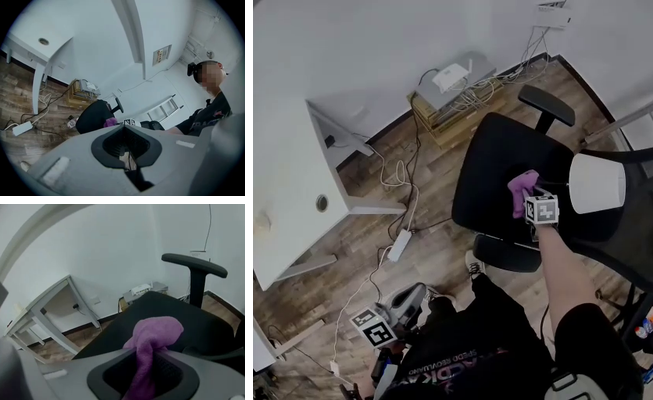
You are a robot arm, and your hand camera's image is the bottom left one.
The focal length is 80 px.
1. So how far away from us is the crumpled purple cloth near (155, 331) in this picture?
3.6 inches
2. When you look at this picture and think about how far things are from the camera, which would you say is nearer, the point at (157, 332) or the point at (78, 327)?
The point at (157, 332)
3. Please report the distance between the lens and the point at (151, 309).
12.3 inches
4. How much distance separates the camera from the point at (209, 335)?
5.8 inches
